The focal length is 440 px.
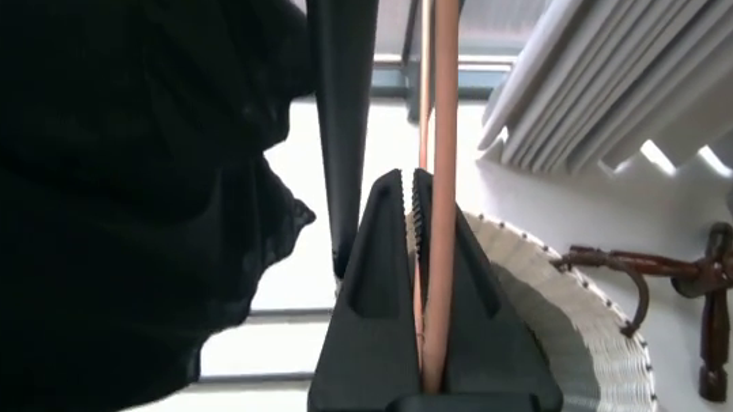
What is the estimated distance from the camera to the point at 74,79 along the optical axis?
25.6 cm

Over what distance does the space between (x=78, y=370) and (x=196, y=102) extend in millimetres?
272

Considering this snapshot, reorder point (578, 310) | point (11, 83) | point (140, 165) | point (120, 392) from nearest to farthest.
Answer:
point (11, 83), point (140, 165), point (120, 392), point (578, 310)

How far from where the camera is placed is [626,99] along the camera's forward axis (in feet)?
3.255

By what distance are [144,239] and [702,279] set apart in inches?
45.88

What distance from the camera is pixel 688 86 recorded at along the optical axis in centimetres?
94.6

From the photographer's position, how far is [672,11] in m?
0.779

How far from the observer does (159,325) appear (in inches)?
17.92

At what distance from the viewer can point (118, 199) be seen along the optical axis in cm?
33.3

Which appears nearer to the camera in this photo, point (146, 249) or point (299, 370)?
point (146, 249)

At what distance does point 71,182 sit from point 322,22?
219 mm

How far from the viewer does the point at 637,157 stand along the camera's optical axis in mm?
1327

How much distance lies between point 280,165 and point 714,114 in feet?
3.576

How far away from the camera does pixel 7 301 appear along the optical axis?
306 mm

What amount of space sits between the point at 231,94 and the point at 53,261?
179mm

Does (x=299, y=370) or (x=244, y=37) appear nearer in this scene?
(x=244, y=37)

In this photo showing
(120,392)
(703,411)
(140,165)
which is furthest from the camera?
(703,411)

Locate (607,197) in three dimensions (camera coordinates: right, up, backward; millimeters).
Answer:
(698, 25, -1273)

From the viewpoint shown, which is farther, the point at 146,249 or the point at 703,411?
the point at 703,411

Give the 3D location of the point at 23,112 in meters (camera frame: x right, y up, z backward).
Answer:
(-0.193, 0.053, -0.243)

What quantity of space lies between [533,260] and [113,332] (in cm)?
62.6

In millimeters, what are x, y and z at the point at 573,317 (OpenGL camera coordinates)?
(376, -202, -805)

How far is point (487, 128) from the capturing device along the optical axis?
122.0 cm
